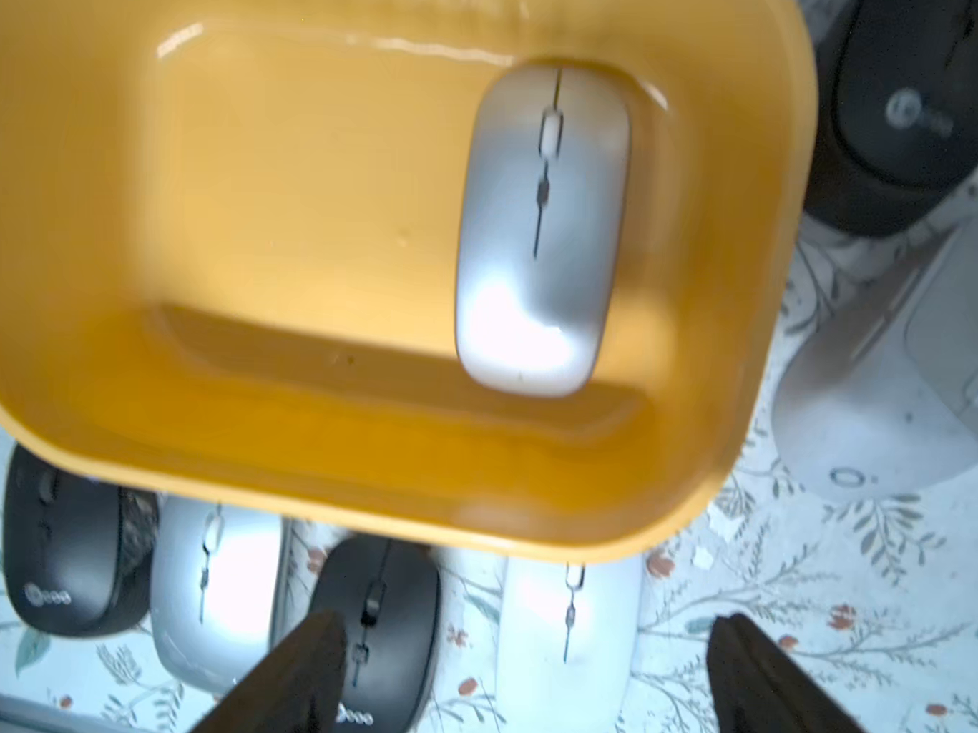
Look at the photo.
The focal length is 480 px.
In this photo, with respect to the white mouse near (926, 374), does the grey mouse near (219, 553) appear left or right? left
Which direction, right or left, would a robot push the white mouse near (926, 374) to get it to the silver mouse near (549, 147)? left
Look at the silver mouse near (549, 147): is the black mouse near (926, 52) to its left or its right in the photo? right
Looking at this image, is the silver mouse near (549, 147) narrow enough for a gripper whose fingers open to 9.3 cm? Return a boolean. True
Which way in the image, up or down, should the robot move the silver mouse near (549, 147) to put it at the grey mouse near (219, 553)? down
